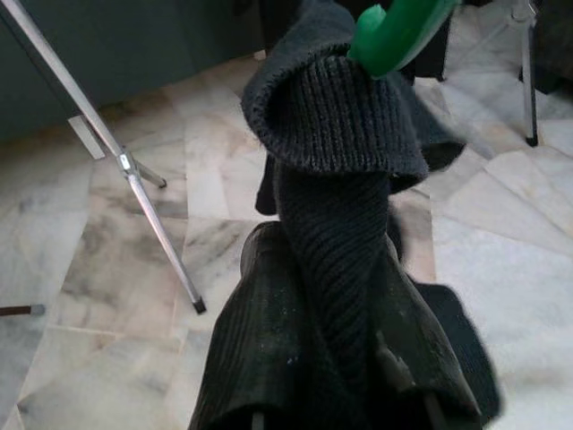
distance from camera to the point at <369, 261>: 2.5 inches.
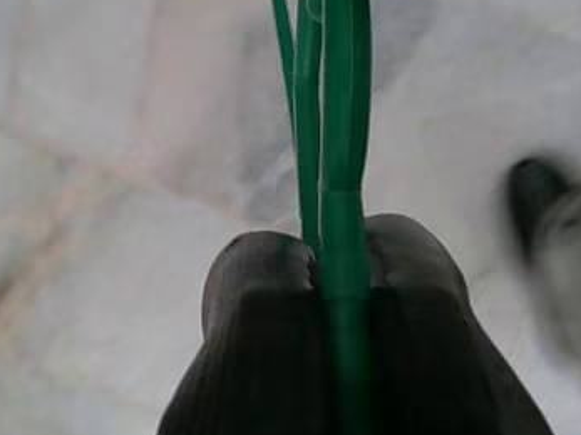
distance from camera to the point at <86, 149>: 27.8 inches.
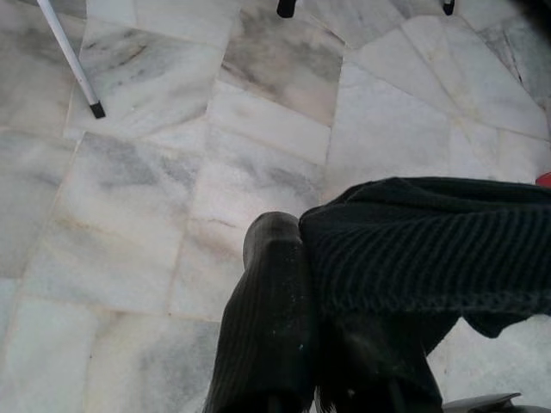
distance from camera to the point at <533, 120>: 40.2 inches.
